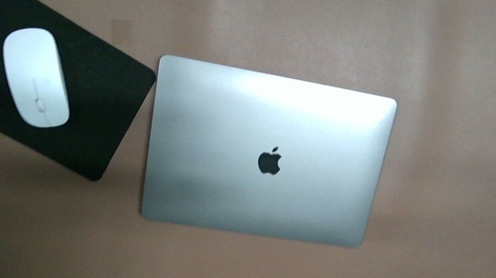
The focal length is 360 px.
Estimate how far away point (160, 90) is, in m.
0.435
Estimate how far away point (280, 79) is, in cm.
44.6
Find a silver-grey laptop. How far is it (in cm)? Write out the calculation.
Location: (226, 122)
Edge pixels: (149, 135), (378, 177)
Apparent size = sqrt((378 - 149)**2 + (177 - 135)**2) = 233 px
Real size ~ 30.5 cm
Depth = focal length * real size / apparent size = 360 * 30.5 / 233 = 47.1 cm
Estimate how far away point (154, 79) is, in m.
0.437
